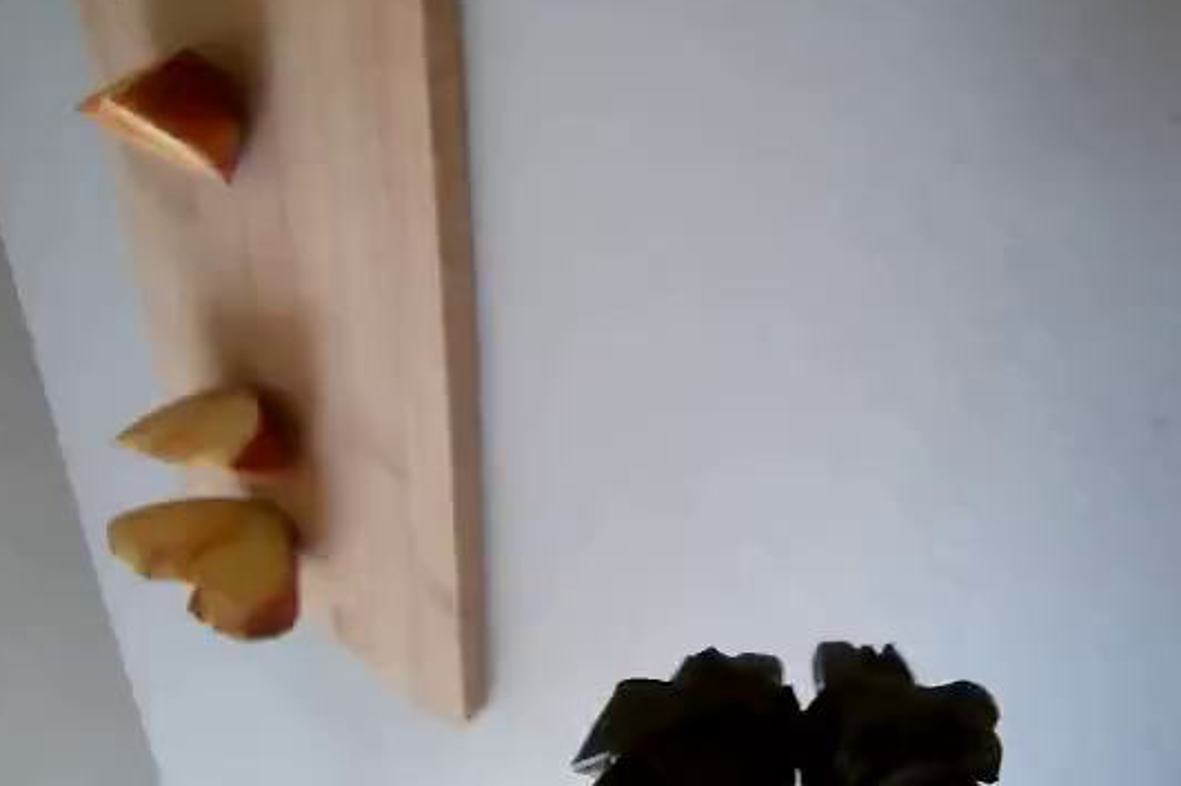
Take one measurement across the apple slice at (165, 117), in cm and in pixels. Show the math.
Physical size ~ 2.6 cm
Endpoints: (149, 151), (197, 56)
Size in pixels = sqrt((197 - 149)**2 + (151 - 56)**2) = 106 px
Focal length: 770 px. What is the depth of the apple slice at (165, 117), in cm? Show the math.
Distance = focal length * physical size / size in pixels = 770 * 2.6 / 106 = 18.9 cm
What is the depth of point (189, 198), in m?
0.22
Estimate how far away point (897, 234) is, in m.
0.12
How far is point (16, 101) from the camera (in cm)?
29.3
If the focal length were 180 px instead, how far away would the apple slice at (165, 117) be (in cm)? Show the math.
Distance = focal length * physical size / size in pixels = 180 * 2.6 / 106 = 4.4 cm
